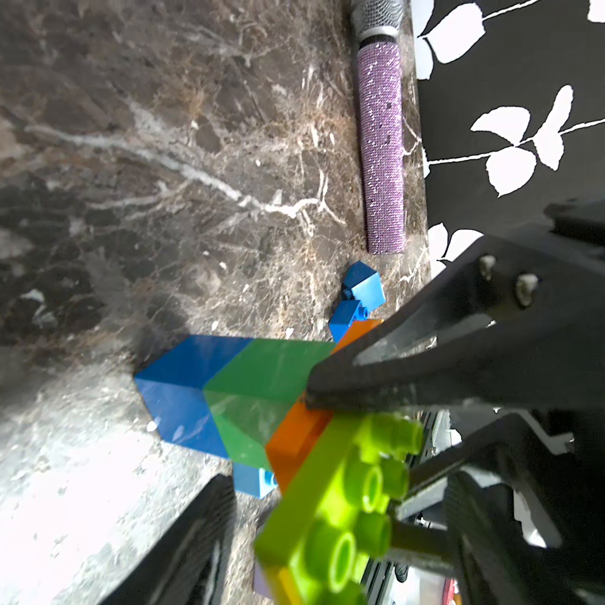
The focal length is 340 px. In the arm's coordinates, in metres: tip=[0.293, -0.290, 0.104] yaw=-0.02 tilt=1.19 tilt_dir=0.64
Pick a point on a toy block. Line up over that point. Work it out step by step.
Toy block: at (262, 376)
Where the gripper would land: (335, 485)
Error right in the picture ≈ 0.006 m, after correcting for the viewing angle (in raw pixels, the point is left of the landing spot)
Error up in the picture ≈ 0.026 m
Picture right, in the arm's axes = (cos(yaw), sin(yaw)) = (cos(-0.02), sin(-0.02)) = (1.000, -0.020)
Picture up, in the arm's axes = (-sin(yaw), cos(yaw)) = (0.020, 1.000)
Move = error right × picture right + error up × picture up = 0.006 × (1.000, -0.020) + 0.026 × (0.020, 1.000) = (0.007, 0.026) m
Target = tip + move = (0.293, -0.290) + (0.007, 0.026) = (0.300, -0.264) m
Distance to move = √(0.007² + 0.026²) = 0.027 m
Lined up to begin with (within 0.02 m)? 0.027 ≥ 0.02, so no
